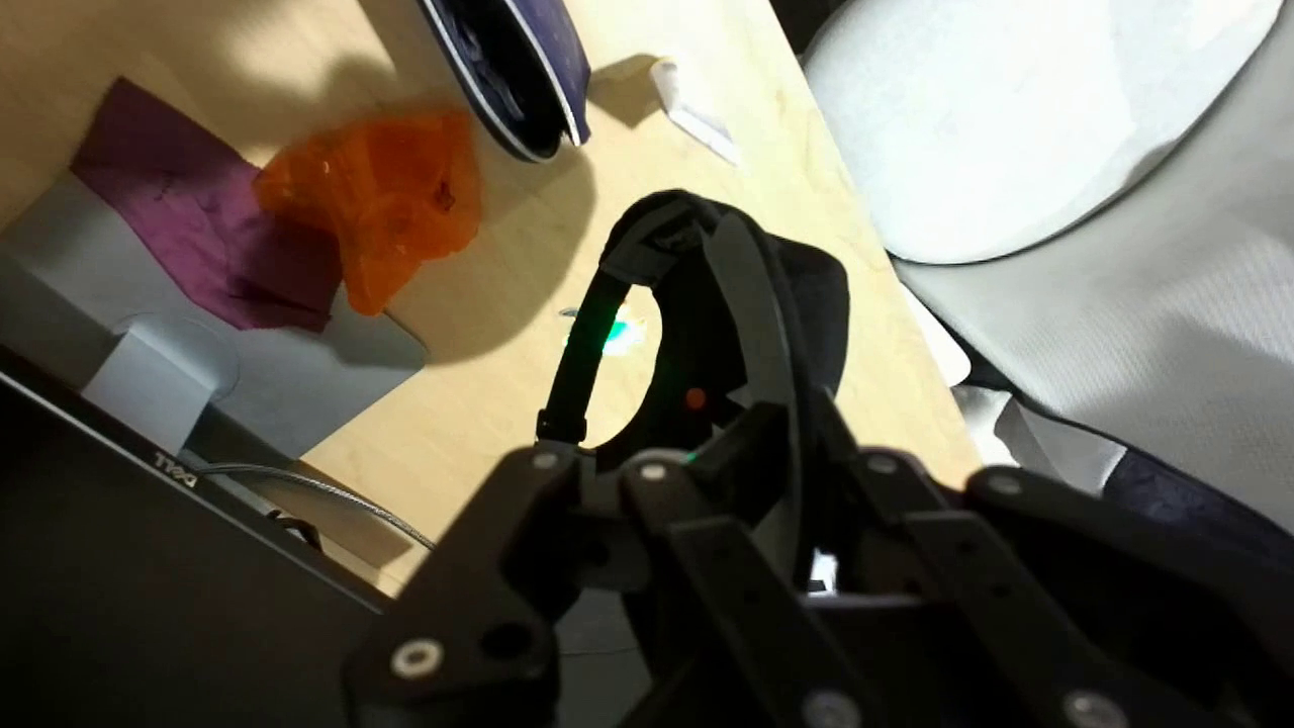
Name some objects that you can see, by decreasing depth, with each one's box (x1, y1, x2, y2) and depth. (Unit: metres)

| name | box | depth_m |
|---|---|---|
| orange plastic bag | [254, 111, 481, 315] | 0.477 |
| purple cloth | [71, 79, 342, 333] | 0.469 |
| crumpled white paper | [650, 58, 741, 166] | 0.402 |
| dark blue case | [419, 0, 590, 162] | 0.384 |

